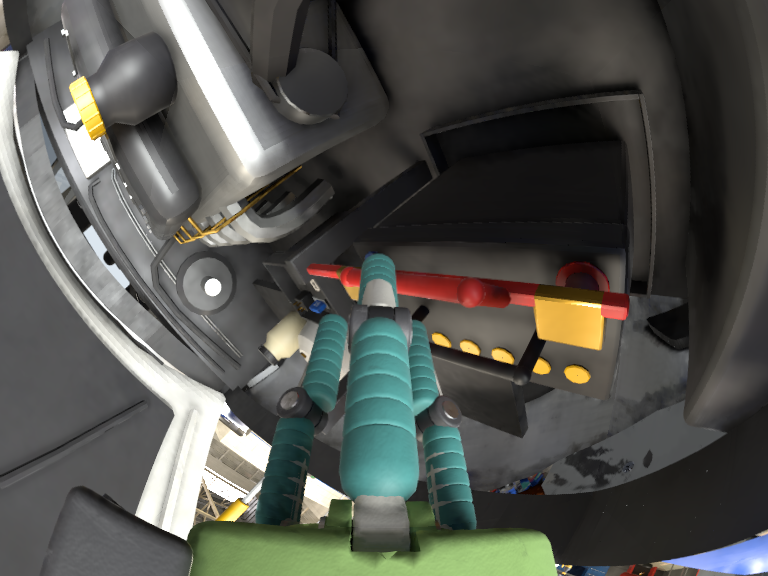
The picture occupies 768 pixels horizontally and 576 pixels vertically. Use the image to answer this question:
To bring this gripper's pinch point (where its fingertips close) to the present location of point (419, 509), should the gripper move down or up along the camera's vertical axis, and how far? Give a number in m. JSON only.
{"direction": "down", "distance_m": 0.017}

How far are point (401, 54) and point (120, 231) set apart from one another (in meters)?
0.897

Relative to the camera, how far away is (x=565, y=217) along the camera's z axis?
0.484 ft

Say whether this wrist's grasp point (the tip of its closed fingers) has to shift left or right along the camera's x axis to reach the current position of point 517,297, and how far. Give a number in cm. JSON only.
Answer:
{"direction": "right", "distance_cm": 6.5}

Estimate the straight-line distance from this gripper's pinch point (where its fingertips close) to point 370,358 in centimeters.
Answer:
6.8

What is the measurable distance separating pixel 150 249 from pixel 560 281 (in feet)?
3.252

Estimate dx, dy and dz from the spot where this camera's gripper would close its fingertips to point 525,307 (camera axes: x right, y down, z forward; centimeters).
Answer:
(9.0, -0.4, 4.2)

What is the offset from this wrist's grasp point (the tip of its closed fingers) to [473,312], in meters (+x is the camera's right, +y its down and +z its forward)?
(0.067, 0.001, 0.079)

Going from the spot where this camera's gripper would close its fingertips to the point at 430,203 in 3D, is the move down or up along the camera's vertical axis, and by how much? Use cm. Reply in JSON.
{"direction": "up", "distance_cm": 8.8}

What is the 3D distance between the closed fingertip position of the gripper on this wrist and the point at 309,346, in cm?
51.7

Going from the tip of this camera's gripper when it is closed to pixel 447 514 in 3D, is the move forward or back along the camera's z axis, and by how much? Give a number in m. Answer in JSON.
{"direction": "back", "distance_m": 0.058}

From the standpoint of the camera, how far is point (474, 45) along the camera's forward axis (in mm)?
236

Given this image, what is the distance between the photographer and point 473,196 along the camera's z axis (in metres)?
0.225

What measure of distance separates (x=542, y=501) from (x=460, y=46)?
0.487 meters

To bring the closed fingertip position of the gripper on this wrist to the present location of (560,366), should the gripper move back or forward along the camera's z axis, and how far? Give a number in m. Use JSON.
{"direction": "forward", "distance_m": 0.052}

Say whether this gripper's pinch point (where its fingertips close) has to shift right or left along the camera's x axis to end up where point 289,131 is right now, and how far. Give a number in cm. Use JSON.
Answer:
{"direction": "left", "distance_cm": 8.6}

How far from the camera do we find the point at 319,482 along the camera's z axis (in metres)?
7.811

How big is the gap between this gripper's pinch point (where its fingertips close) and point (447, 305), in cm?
10.7

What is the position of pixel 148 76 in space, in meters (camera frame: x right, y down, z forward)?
(-0.207, -0.186, 0.165)

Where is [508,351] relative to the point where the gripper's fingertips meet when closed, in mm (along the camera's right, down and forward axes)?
(96, 31, 78)
